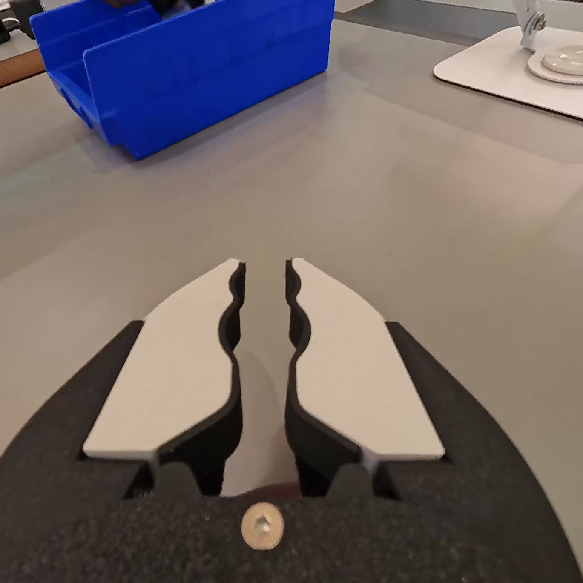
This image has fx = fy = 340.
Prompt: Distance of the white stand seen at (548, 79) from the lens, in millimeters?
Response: Approximately 345 mm.

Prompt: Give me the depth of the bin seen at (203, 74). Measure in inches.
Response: Looks like 13.0 in.

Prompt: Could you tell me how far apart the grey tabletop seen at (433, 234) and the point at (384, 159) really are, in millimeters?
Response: 98 mm or so.

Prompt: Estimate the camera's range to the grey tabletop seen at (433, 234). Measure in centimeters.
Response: The camera is 24.5 cm from the grey tabletop seen at (433, 234).

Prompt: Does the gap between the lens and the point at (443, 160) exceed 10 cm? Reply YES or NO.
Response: YES

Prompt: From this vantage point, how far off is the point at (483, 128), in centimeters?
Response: Maybe 31.7 cm.

